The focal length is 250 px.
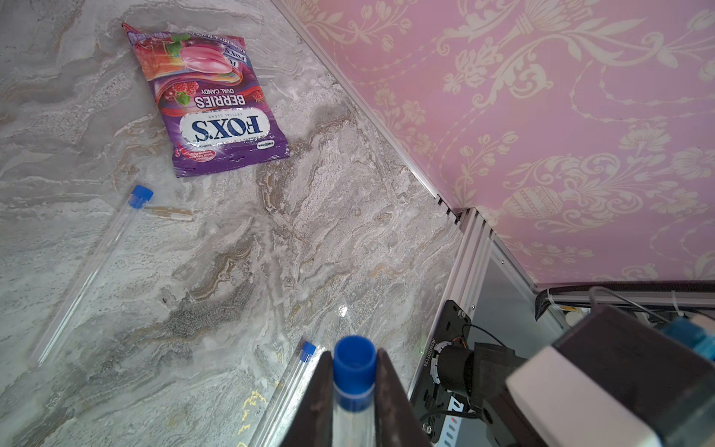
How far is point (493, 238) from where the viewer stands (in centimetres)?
59.1

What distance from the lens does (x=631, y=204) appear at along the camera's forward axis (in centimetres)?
40.9

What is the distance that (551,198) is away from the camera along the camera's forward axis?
1.550 ft

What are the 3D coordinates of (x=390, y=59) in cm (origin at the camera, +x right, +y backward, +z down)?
(6.4, -44.4, -26.5)

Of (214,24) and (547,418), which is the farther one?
(214,24)

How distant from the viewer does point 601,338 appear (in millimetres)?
82

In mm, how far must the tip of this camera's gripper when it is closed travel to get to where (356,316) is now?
283

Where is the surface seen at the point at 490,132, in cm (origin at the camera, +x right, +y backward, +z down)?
(24.2, -44.5, -14.5)

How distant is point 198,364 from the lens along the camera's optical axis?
0.260 metres

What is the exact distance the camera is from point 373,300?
0.386 m

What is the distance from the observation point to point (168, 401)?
9.57 inches

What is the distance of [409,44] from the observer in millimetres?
413

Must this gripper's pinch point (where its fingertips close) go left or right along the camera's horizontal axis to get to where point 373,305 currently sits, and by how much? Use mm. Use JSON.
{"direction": "right", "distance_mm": 29}

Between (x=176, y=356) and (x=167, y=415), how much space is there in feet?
0.161

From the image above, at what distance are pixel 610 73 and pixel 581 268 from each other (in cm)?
39.7

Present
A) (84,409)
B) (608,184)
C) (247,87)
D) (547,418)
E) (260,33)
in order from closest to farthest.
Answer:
(547,418) < (84,409) < (247,87) < (260,33) < (608,184)

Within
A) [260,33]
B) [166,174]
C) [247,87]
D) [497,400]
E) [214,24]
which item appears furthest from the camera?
[260,33]

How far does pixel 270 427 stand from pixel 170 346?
0.453 ft

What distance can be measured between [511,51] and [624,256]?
42.9cm

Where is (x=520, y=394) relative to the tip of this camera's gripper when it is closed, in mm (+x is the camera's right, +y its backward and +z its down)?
(56, 12, 4)

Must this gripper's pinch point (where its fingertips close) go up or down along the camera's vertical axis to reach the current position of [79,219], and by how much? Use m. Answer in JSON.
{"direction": "up", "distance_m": 0.050}

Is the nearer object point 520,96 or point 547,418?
point 547,418

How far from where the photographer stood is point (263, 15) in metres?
0.381

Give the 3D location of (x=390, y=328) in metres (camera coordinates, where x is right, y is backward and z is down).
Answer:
(0.056, -0.392, 0.159)

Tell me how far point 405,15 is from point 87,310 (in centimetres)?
51.7

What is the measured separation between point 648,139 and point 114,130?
0.659m

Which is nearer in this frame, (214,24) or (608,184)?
(214,24)
